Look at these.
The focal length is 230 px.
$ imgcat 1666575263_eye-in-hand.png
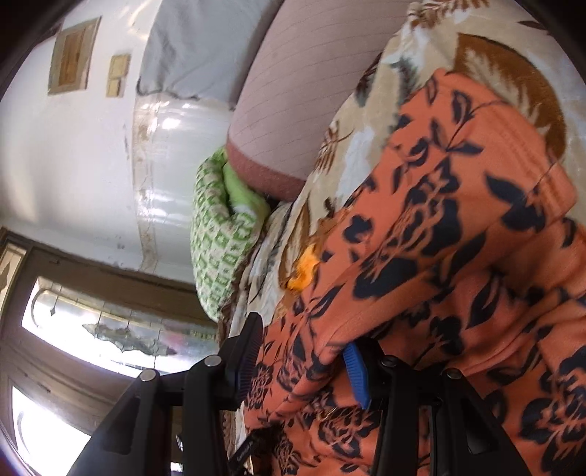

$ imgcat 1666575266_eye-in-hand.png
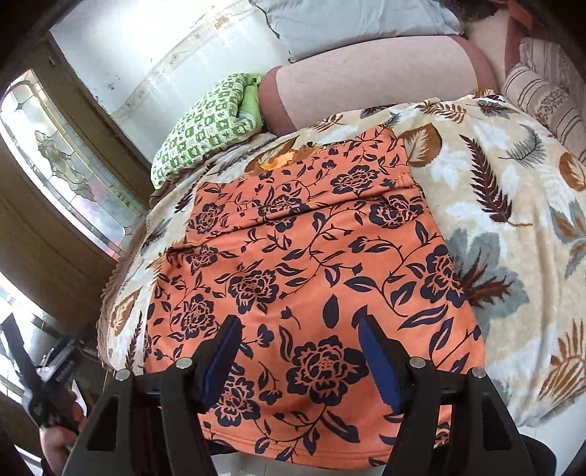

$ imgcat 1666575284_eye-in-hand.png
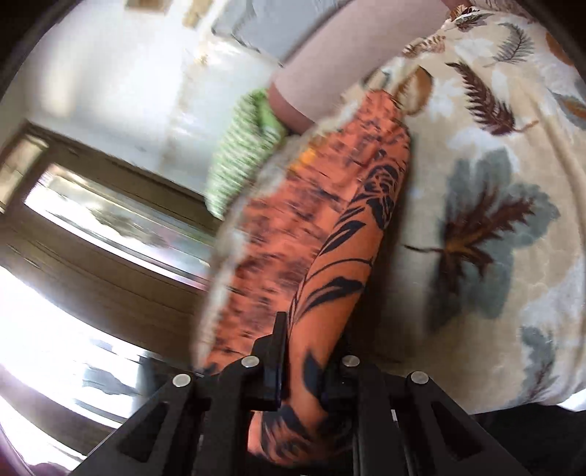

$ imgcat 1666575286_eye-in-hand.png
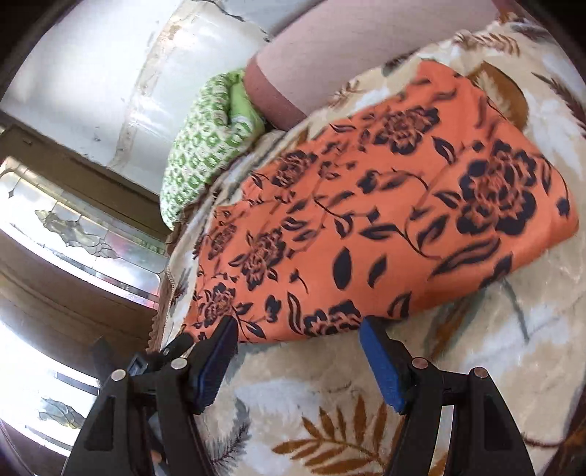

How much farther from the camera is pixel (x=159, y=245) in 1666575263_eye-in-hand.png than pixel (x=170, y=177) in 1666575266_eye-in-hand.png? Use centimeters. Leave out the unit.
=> 39
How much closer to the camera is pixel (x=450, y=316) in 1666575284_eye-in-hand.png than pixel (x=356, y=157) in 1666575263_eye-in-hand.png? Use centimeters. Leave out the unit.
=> 11
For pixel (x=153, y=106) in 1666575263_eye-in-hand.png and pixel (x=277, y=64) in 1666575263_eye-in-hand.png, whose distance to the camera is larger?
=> pixel (x=153, y=106) in 1666575263_eye-in-hand.png
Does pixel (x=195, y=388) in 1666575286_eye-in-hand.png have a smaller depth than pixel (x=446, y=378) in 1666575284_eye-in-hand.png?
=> Yes.
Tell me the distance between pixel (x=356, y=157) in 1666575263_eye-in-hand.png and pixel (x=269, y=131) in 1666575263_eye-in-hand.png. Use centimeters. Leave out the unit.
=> 23
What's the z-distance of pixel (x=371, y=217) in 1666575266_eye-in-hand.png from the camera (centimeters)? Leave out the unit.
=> 27
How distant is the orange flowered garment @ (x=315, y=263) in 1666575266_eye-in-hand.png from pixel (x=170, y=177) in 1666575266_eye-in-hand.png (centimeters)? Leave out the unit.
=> 66
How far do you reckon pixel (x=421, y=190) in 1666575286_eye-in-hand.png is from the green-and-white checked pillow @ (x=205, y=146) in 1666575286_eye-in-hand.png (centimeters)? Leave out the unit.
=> 51
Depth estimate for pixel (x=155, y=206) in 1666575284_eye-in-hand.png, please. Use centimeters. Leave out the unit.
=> 115
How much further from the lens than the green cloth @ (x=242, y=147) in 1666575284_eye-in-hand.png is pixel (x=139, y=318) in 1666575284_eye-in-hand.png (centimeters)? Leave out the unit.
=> 23
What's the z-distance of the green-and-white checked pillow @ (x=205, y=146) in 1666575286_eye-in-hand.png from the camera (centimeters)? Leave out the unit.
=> 47
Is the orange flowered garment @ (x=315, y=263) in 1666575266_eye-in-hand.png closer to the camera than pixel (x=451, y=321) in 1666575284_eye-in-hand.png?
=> No.
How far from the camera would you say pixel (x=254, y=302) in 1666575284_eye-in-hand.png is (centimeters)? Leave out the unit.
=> 41
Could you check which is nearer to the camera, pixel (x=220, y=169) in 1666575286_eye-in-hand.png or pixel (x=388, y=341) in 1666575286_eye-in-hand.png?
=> pixel (x=388, y=341) in 1666575286_eye-in-hand.png
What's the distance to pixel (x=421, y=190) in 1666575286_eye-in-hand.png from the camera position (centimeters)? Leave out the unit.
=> 14
